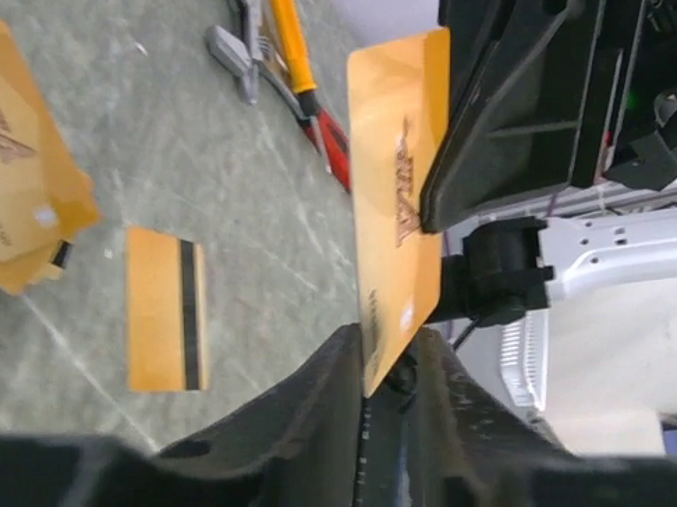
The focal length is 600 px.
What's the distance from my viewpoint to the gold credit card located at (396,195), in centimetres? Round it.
About 15 cm

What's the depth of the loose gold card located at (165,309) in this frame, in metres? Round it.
About 0.32 m

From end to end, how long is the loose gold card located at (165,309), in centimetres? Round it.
About 9 cm

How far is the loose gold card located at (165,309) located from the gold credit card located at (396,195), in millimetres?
About 219 mm

